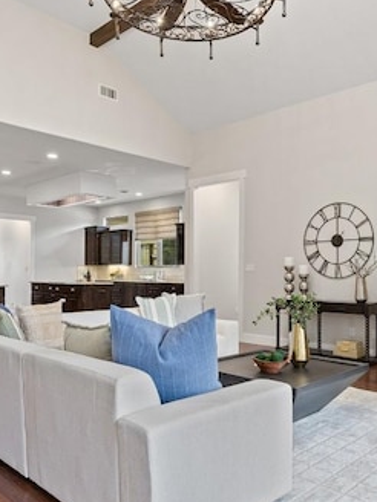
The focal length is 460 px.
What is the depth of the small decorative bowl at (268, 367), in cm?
307.2
